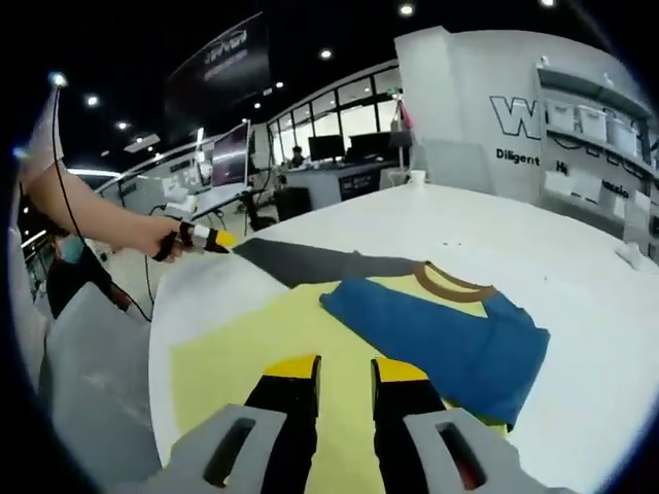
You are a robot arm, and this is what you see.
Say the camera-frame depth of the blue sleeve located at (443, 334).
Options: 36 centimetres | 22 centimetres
22 centimetres
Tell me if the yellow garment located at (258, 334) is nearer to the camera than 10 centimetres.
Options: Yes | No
No
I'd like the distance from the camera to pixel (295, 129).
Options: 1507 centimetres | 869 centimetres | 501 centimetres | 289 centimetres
501 centimetres
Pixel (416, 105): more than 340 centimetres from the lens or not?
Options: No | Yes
No
